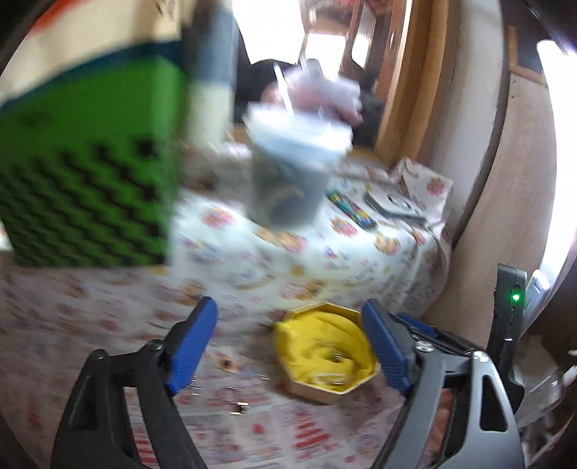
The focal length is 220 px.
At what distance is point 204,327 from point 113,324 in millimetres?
194

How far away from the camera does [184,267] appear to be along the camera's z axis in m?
0.172

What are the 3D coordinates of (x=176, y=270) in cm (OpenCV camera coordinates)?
(-9.4, 2.5, 17.1)

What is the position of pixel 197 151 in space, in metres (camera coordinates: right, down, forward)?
(-0.102, -0.101, 0.223)

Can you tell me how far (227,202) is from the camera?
0.753ft

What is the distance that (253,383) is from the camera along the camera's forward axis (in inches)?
8.20

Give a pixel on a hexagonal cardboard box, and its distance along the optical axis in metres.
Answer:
(326, 391), 0.177 metres

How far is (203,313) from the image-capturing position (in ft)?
0.323

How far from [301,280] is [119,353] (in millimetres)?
239

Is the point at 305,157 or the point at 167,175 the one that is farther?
the point at 305,157

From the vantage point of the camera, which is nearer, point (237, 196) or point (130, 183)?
point (130, 183)

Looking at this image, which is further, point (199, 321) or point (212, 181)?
point (212, 181)

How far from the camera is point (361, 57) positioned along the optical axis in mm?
633

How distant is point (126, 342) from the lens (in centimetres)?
19.8

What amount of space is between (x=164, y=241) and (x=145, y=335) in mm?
168

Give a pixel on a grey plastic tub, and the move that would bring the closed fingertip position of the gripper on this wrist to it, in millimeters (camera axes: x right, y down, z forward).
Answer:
[289, 184], offset (2, -81, 49)

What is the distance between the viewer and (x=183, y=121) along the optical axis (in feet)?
0.473

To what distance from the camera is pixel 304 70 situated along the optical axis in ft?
0.924

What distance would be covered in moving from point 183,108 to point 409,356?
0.678 ft

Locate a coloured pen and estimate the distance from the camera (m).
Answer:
(352, 209), 0.260 m

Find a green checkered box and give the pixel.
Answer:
(87, 191)
